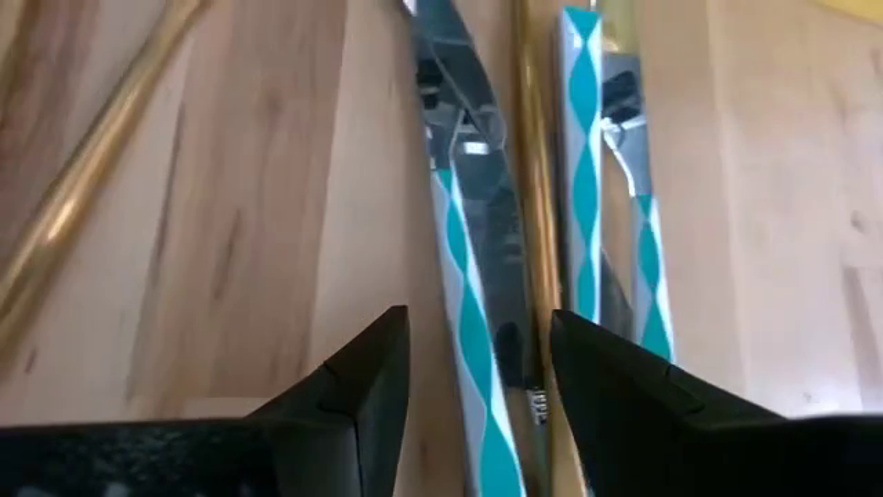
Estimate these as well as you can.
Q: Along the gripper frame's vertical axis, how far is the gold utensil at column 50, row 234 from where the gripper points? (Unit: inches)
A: up: 0.7
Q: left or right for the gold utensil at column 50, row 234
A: left
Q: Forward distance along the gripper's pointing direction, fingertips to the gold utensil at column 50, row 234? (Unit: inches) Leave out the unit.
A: 0.5
